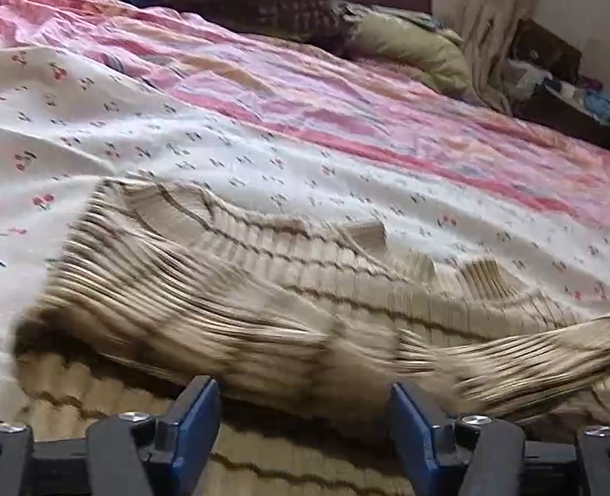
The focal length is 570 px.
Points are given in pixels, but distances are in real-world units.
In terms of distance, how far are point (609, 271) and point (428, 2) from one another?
172.8cm

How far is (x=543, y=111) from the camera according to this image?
1.79 m

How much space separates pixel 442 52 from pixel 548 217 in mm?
1141

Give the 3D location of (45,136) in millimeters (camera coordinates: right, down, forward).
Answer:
(-180, -78, 360)

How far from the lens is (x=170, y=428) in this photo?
0.347ft

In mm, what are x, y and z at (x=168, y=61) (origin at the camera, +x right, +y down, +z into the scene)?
(-177, -243, 697)

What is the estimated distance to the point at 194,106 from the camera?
1.768 feet

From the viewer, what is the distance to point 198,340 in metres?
0.20

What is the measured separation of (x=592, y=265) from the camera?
0.53 metres

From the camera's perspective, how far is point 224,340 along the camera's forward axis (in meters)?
0.21

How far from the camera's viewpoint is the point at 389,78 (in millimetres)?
1190

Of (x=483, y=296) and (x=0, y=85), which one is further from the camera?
(x=0, y=85)

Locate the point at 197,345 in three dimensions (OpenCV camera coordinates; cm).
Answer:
(-3.9, 3.5, 20.1)

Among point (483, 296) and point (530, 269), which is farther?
point (530, 269)

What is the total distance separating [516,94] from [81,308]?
2074 mm

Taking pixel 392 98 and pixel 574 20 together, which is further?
pixel 574 20

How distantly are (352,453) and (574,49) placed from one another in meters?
2.22

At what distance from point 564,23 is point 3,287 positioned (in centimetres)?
246.7

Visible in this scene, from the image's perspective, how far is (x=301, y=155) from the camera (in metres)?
0.52

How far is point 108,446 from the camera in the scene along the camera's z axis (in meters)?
0.09

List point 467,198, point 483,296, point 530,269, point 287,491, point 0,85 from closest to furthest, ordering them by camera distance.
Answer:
point 287,491, point 483,296, point 0,85, point 530,269, point 467,198

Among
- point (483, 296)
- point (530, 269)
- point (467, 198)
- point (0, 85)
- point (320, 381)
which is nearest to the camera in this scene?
point (320, 381)

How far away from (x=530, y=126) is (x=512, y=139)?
0.535 ft
